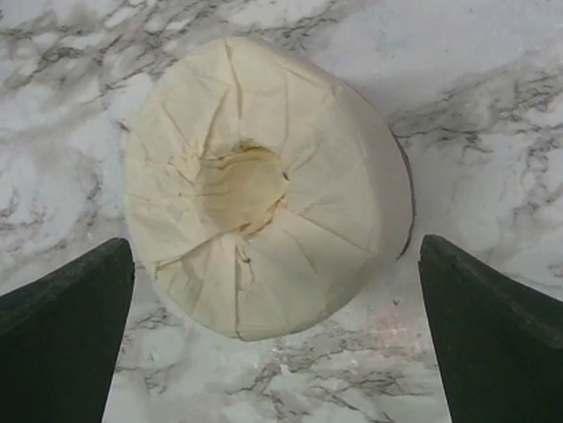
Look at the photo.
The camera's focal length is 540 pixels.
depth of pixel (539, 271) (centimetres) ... 27.0
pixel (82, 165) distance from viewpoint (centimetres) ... 37.9
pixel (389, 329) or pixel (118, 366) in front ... pixel (389, 329)
